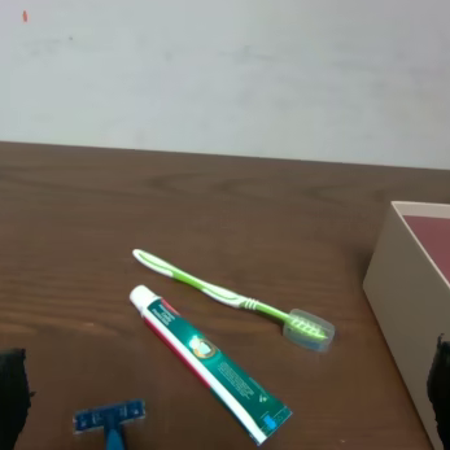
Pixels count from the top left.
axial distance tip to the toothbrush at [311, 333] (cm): 17
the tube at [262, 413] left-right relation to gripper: right
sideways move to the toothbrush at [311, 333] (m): 0.07 to the right
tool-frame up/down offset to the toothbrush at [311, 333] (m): 0.15 down
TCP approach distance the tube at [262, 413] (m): 0.11
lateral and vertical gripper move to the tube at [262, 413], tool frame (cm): 3 to the right, 16 down
